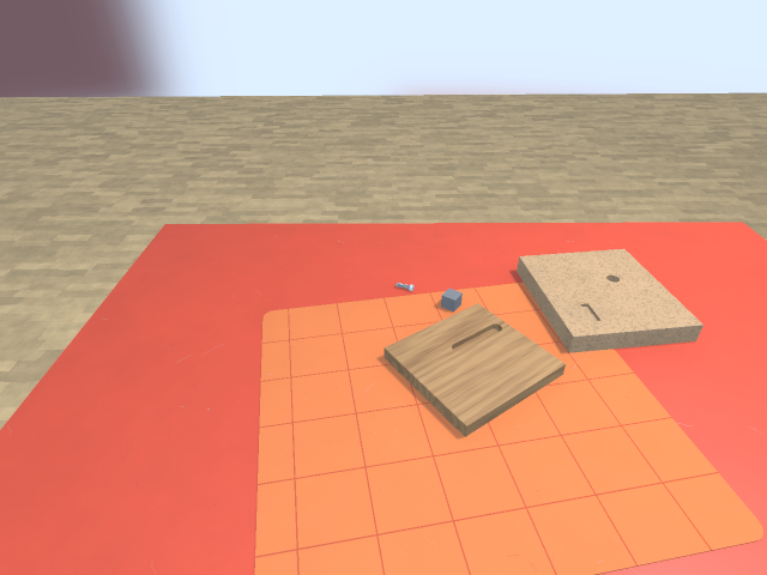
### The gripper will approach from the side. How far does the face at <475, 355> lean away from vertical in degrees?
89

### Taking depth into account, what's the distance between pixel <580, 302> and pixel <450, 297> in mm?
138

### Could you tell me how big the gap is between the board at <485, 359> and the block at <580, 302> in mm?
29

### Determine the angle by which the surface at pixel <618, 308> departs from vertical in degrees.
90

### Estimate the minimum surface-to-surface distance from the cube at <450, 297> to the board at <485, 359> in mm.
15

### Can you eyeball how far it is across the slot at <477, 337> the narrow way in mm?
12

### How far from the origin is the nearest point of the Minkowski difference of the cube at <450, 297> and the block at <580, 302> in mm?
86

